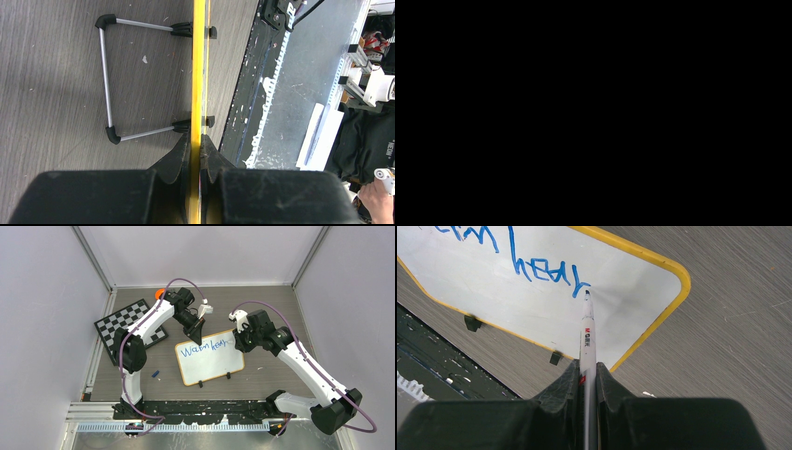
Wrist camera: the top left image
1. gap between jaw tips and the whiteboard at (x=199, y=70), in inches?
Around 2.3 inches
